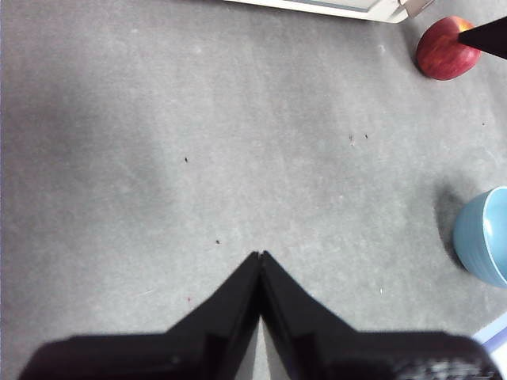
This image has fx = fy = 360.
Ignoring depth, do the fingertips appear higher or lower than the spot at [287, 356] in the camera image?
higher
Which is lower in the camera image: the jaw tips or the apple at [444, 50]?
the jaw tips
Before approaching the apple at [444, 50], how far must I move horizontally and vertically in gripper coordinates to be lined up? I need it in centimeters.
22.8 cm right, 7.7 cm up
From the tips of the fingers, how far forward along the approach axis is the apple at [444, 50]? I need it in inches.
14.7 in
